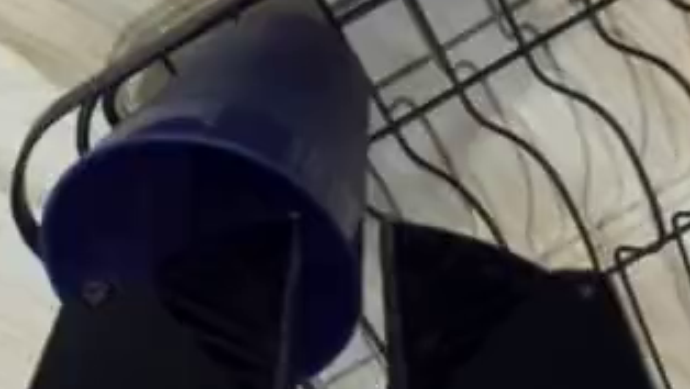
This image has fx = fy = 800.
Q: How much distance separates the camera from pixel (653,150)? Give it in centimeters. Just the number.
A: 33.9
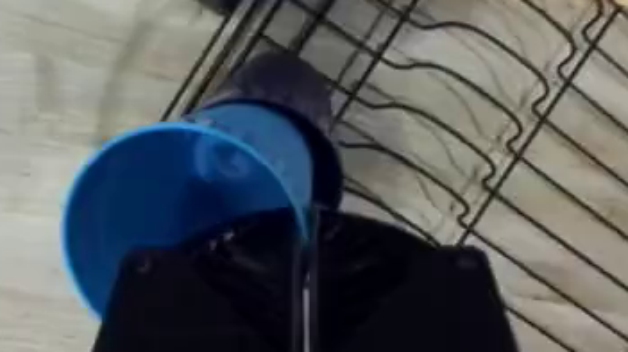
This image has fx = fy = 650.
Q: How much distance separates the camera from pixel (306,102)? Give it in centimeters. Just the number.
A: 29.1
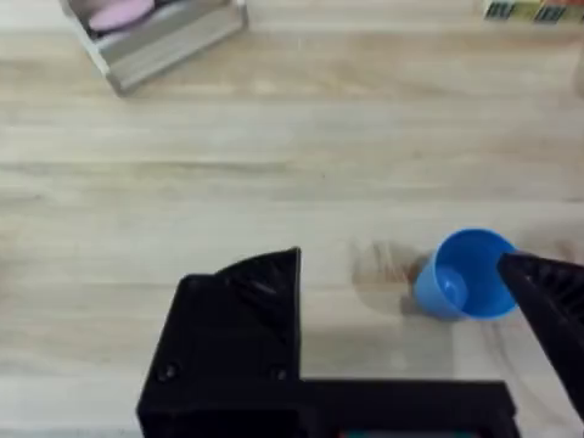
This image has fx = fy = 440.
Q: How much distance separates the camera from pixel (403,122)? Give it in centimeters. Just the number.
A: 52.4
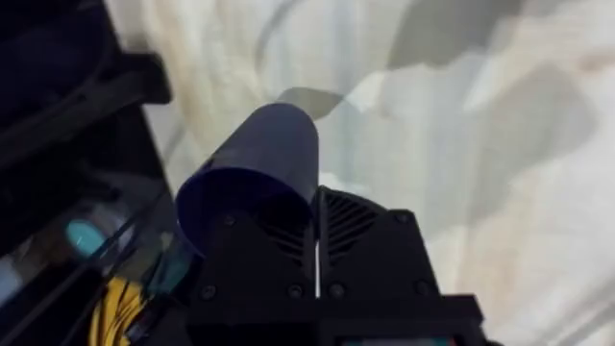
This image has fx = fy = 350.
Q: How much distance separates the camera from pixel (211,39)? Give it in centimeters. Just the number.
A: 29.0
